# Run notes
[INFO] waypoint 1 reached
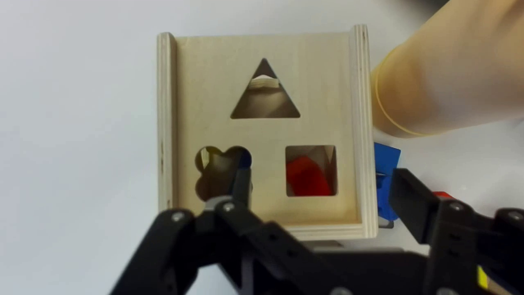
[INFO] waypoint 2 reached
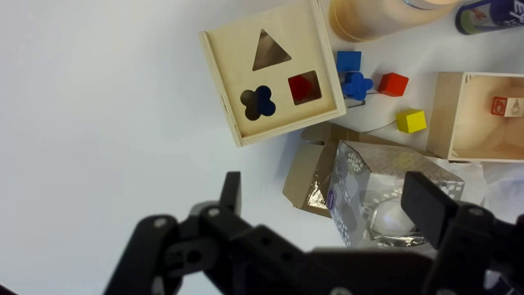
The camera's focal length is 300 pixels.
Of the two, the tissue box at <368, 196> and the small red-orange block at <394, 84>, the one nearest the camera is the tissue box.
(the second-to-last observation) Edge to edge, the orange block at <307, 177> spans 2.6 cm.
